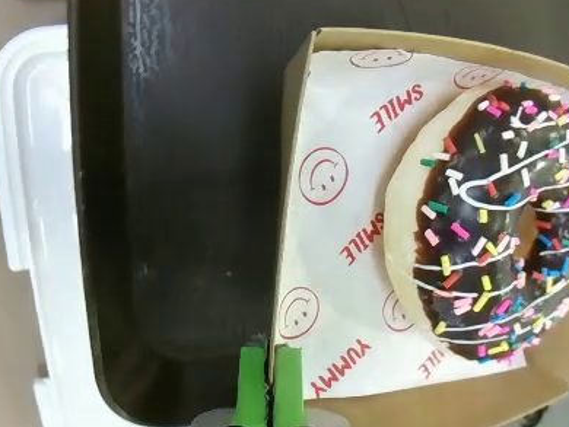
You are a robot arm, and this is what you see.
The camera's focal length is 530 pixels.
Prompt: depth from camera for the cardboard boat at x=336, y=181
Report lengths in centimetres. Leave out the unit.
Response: 15.7

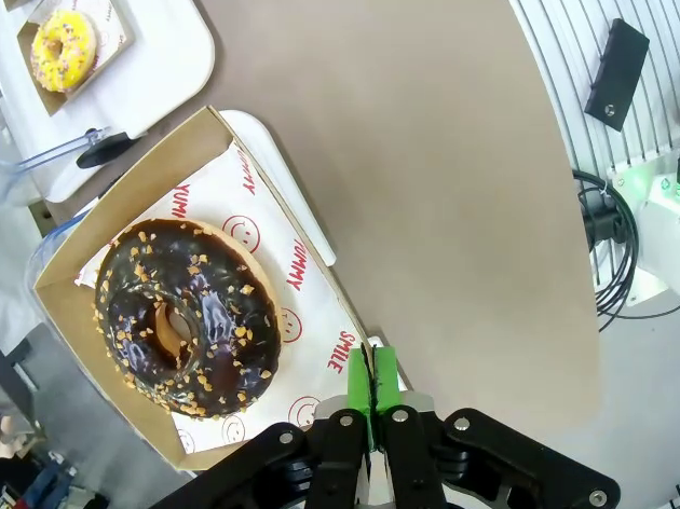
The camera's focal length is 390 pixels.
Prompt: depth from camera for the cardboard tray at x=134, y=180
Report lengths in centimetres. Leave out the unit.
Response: 14.1

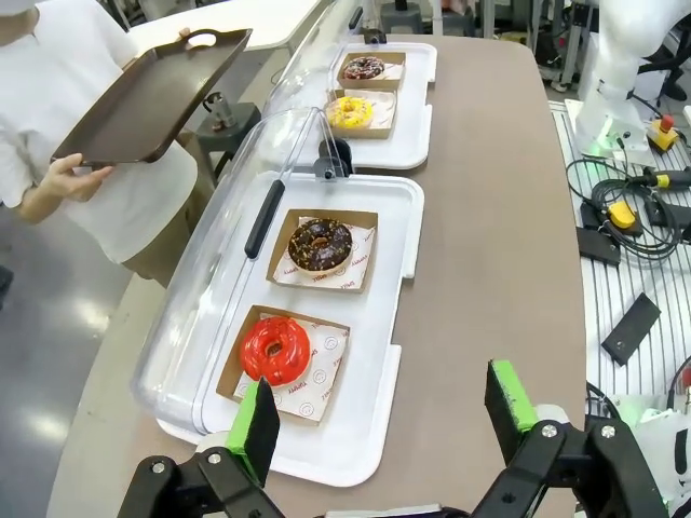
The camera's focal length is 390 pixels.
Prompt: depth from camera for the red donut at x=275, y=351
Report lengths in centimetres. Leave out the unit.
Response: 48.0

